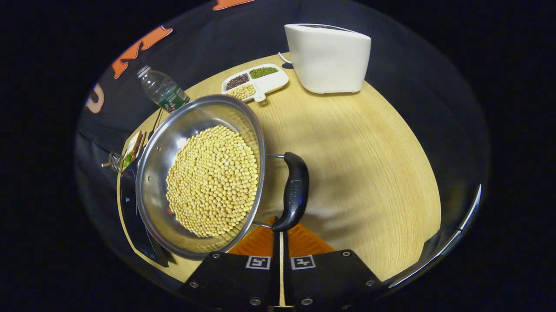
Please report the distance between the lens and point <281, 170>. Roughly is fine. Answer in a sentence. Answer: The camera is 0.19m from point <281, 170>.
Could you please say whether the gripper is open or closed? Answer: The gripper looks nearly closed, with its jaws close together at the pan's handle.
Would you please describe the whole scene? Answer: A light wooden table with a rounded edge holds a white appliance, a small divided dish of beans or grains, and a clear plastic bottle with a green label. In the foreground, a shiny metal pan with a black handle is full of pale yellow beans, near the black gripper at the bottom of the view. The surroundings are dark, with some orange lettering on a dark background at the upper left.
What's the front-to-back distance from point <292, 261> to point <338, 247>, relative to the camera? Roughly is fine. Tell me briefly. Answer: Close to 0.07m.
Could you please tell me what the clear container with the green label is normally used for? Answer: Holding drinks
